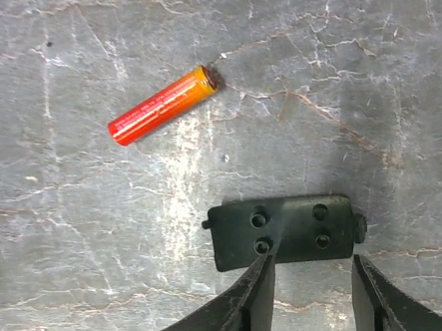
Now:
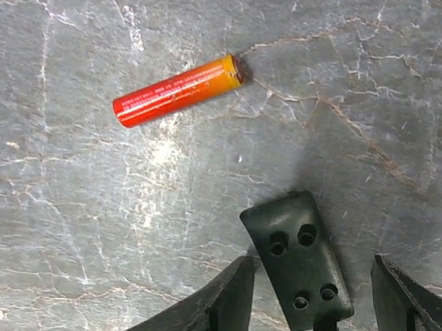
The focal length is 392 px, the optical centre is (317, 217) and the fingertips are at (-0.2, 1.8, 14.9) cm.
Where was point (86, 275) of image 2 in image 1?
[109, 286]
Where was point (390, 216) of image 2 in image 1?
[372, 189]
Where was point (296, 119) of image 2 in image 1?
[270, 113]
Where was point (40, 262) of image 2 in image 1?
[69, 280]
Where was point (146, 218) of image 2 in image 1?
[153, 226]
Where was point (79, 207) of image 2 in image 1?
[94, 225]
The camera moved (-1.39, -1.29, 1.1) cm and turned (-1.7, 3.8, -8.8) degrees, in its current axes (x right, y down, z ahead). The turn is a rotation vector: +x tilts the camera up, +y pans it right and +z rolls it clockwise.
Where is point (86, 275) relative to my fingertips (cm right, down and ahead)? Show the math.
Same point in image 1: (109, 286)
Lens distortion: small
Without the rotation = (109, 286) rotated by (1.7, -3.8, 8.8) degrees = (68, 241)
Disparity in y = 241 − 275 = -34 px
Pixels from centre = 241 − 217 = 24 px
Depth = (focal length × move down − pixels from centre × move ahead) ÷ disparity = (392 × (-1.29) − 24 × 1.1) ÷ (-34) = (-505.68 − 26.4) ÷ (-34) = -532.08 ÷ (-34) = 15.6 cm
Right of the camera = (x − centre x) × depth ÷ focal length = (86 − 317) × 15.6 ÷ 392 = -9.2 cm
Down from the camera = (y − centre y) × depth ÷ focal length = (275 − 217) × 15.6 ÷ 392 = 2.3 cm
From the fingertips = (right, down, depth) − fingertips = (-9.2, 2.3, 15.6) − (-0.2, 1.8, 14.9) = (-9.0, 0.5, 0.7) cm
Would the fingertips close on that exact spot? no
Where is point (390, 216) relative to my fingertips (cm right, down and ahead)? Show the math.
Same point in image 1: (372, 189)
Lens distortion: small
Without the rotation = (372, 189) rotated by (1.7, -3.8, 8.8) degrees = (350, 184)
Disparity in x = 350 − 390 = -40 px
Pixels from centre = 350 − 317 = 33 px
Depth = (focal length × move right − pixels from centre × move ahead) ÷ disparity = (392 × (-1.39) − 33 × 1.1) ÷ (-40) = (-544.88 − 36.3) ÷ (-40) = -581.18 ÷ (-40) = 14.5 cm
Right of the camera = (x − centre x) × depth ÷ focal length = (390 − 317) × 14.5 ÷ 392 = 2.7 cm
Down from the camera = (y − centre y) × depth ÷ focal length = (216 − 217) × 14.5 ÷ 392 = 0.0 cm
From the fingertips = (right, down, depth) − fingertips = (2.7, 0.0, 14.5) − (-0.2, 1.8, 14.9) = (2.9, -1.8, -0.4) cm
Would the fingertips close on that exact spot? maybe
